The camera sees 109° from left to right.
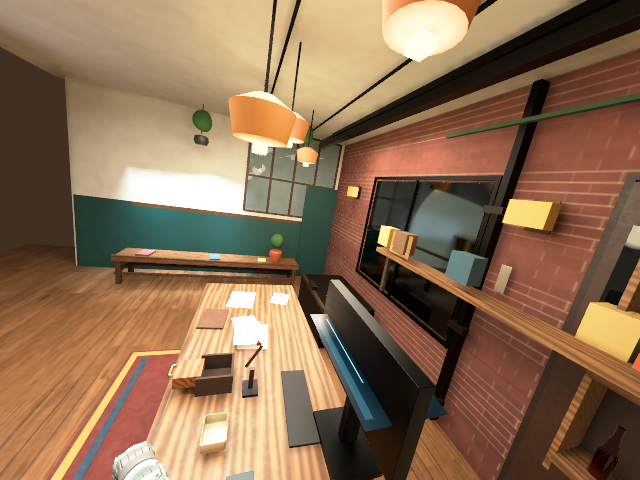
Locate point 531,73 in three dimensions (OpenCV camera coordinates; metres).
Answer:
(1.578, -1.242, 1.716)

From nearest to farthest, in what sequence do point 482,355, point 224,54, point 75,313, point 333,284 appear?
1. point 333,284
2. point 482,355
3. point 224,54
4. point 75,313

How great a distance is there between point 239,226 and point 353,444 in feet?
15.038

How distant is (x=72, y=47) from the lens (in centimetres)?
258.8

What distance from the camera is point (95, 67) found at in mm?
3077

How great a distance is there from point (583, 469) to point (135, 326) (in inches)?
166.47

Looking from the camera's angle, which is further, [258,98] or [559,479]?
[559,479]

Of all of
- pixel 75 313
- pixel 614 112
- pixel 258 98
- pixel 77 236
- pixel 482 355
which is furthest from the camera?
pixel 77 236

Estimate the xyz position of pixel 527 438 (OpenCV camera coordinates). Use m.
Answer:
(1.460, 1.397, 1.619)

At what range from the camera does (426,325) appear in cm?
262.0

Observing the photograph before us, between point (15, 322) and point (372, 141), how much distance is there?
18.199 ft

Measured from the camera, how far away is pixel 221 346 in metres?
1.520

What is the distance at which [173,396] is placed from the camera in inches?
44.77

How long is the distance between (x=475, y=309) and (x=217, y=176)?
4.732m

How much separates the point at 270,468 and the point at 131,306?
142.42 inches

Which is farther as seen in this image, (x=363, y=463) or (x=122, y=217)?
(x=122, y=217)

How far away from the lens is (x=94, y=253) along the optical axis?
4363mm

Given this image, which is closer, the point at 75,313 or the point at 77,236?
the point at 75,313

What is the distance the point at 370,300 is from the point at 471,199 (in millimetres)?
2163

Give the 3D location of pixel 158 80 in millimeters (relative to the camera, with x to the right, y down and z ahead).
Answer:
(-2222, -2195, 3165)

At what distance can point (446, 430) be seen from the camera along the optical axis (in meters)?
2.269

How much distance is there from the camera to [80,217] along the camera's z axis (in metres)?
4.166

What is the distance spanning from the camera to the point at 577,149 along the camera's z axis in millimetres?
1547
